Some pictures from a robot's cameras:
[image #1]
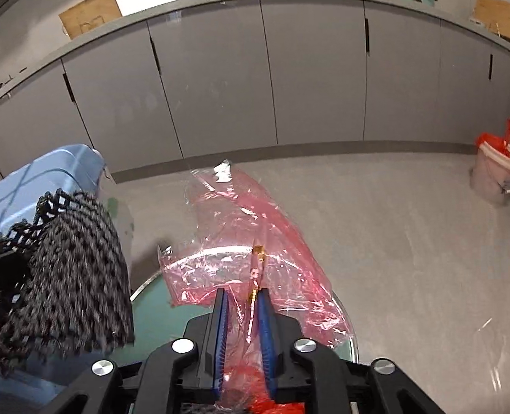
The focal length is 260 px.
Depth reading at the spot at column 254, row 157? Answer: 1170 millimeters from the camera.
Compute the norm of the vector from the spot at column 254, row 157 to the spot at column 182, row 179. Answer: It's about 340 millimeters.
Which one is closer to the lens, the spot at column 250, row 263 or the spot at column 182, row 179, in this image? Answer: The closer one is the spot at column 250, row 263.
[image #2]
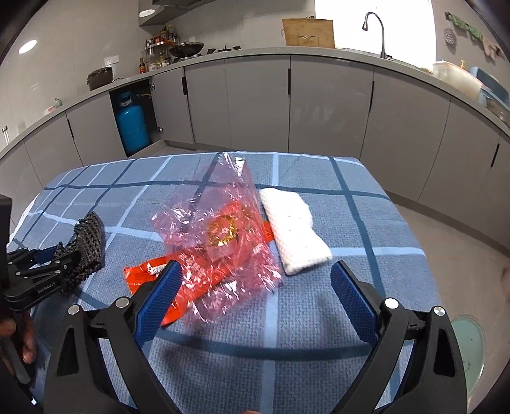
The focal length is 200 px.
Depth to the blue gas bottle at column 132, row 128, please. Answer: The depth is 1416 millimeters.
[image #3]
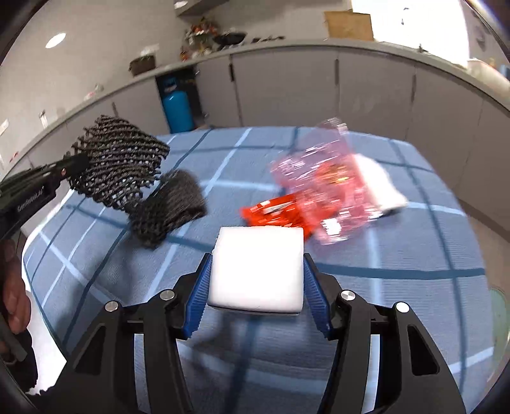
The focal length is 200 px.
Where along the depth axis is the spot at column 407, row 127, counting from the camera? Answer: Roughly 744 millimeters from the viewpoint.
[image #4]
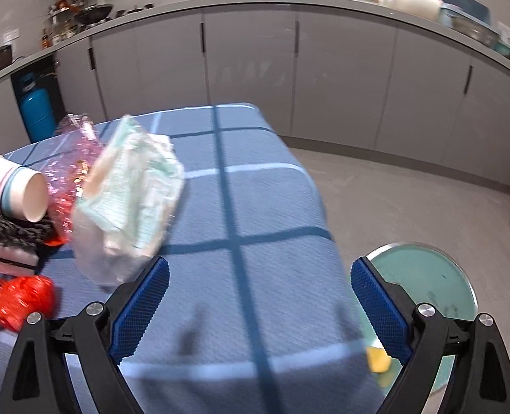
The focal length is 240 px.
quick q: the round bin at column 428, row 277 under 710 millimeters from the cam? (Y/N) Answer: Y
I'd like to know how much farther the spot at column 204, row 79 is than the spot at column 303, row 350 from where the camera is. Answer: 935 millimeters.
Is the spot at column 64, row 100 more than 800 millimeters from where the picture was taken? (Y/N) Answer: Y
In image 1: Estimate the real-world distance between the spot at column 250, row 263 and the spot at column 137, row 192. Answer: My estimate is 1138 millimeters.
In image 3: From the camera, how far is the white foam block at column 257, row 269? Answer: I'd estimate 109 millimeters.
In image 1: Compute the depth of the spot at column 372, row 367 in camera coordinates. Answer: Roughly 61 millimeters from the viewpoint.
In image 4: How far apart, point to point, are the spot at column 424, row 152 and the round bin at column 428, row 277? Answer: I'd say 997 millimeters.
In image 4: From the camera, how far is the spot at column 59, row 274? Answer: The spot at column 59, row 274 sits about 171 millimeters away.
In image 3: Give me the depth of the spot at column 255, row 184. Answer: Its depth is about 264 millimeters.
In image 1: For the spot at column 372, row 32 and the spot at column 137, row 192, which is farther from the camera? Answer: The spot at column 137, row 192.
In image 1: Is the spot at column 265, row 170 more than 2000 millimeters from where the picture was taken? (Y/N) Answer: N
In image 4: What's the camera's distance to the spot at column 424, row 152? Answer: Around 1014 millimeters.
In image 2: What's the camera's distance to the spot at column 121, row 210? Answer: The camera is 250 millimeters from the spot at column 121, row 210.
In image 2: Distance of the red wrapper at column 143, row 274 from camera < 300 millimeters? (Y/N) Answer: Y
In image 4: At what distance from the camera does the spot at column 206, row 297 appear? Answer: The camera is 169 millimeters from the spot at column 206, row 297.
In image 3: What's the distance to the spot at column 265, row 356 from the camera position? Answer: It's about 117 millimeters away.
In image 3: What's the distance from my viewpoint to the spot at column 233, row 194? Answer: It's about 256 millimeters away.
